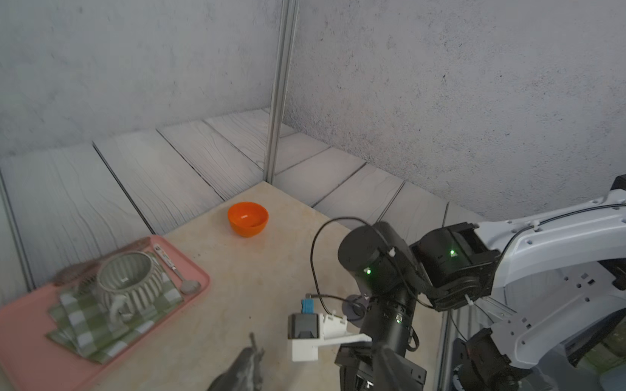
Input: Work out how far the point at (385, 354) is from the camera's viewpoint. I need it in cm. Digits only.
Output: 8.4
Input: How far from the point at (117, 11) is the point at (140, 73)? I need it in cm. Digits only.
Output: 9.0
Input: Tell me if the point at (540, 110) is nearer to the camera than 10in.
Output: nope
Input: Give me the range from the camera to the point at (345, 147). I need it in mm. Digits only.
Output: 801
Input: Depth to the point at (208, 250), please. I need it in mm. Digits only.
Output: 635
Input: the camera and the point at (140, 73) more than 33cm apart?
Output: yep
